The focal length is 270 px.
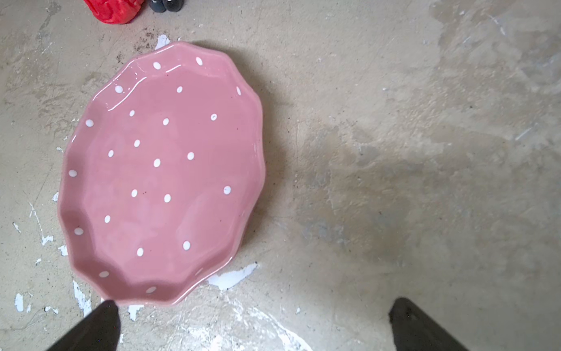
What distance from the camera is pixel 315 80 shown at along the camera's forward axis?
0.681 feet

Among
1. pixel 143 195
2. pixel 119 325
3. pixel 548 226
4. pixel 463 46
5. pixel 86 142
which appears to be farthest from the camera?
pixel 86 142

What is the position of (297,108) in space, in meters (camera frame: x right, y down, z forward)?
(0.011, -0.047, 0.206)

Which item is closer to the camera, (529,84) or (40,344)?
(529,84)

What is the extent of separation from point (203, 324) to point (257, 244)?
2.57 inches

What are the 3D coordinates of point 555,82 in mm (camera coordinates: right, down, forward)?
(153, -49, 169)

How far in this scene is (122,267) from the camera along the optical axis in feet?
0.68

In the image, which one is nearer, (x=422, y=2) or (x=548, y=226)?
(x=548, y=226)

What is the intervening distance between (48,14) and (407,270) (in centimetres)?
49.4

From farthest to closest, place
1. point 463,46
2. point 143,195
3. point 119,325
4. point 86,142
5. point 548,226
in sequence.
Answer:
1. point 86,142
2. point 143,195
3. point 463,46
4. point 548,226
5. point 119,325

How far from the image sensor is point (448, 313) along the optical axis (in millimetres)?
161

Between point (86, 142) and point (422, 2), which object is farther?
point (86, 142)

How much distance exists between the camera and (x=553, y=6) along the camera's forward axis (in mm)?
177

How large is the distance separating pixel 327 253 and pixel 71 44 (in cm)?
36.8

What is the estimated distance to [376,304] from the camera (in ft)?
0.56

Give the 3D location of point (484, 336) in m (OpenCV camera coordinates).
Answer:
(0.102, 0.076, 0.155)

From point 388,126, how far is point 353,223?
63 mm

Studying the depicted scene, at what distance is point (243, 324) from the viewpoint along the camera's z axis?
0.19 meters

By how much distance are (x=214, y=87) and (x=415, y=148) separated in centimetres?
15.3

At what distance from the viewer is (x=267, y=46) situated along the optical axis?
0.23 m

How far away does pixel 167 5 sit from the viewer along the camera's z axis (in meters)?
0.25

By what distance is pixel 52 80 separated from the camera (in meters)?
0.30

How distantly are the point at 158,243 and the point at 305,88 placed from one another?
0.16 metres
